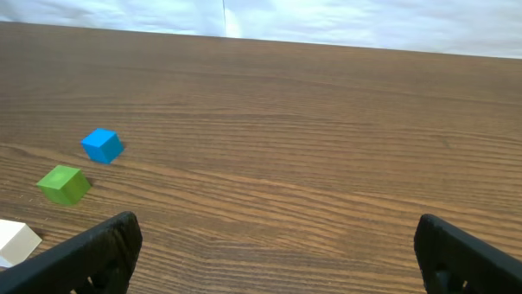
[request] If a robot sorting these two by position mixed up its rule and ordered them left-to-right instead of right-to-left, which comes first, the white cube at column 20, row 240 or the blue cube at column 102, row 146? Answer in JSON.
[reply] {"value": "the white cube"}
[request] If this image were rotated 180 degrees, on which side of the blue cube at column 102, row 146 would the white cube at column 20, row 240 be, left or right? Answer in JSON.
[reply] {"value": "right"}
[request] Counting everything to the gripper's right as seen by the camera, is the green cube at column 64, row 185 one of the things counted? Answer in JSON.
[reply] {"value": "no"}
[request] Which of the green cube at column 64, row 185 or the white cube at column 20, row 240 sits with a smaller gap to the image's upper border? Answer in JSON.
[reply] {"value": "the green cube"}
